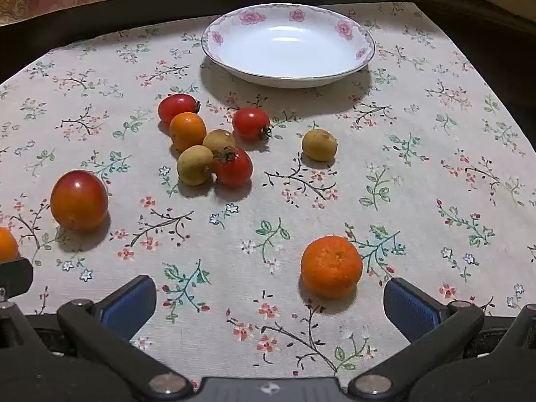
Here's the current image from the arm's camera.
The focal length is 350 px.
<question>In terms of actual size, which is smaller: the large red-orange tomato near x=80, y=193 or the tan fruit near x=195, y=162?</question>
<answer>tan fruit</answer>
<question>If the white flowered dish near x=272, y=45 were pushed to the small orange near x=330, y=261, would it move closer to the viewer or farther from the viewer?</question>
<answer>closer</answer>
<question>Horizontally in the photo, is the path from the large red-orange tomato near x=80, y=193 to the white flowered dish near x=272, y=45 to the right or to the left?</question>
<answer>right</answer>
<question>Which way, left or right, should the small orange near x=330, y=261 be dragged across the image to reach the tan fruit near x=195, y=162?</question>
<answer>left</answer>
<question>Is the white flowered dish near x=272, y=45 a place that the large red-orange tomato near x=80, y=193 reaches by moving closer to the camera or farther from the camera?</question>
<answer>farther</answer>
